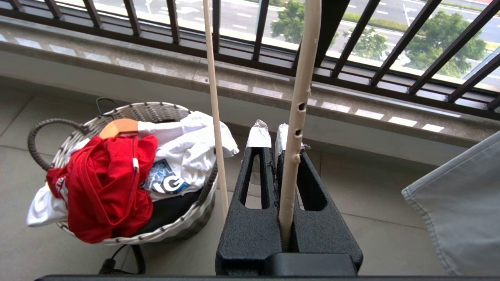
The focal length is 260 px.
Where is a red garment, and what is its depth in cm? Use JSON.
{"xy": [110, 205], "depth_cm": 46.0}
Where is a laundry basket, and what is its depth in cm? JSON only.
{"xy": [157, 112], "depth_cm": 67.1}
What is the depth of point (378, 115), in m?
0.79
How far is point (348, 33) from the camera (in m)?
0.71
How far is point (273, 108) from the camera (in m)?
0.82
